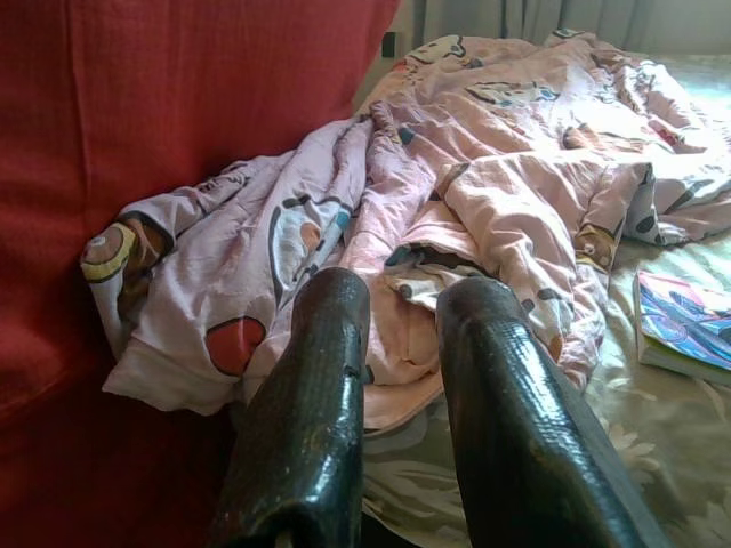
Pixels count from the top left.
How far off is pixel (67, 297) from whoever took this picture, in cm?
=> It's roughly 39cm from the lens.
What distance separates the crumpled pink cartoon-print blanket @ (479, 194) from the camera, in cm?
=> 50cm, roughly.
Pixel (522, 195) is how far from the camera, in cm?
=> Somewhere near 50cm.
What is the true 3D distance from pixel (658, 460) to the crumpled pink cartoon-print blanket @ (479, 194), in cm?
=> 30cm or so.
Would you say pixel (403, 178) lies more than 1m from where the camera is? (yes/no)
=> No
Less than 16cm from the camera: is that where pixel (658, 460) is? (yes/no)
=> No
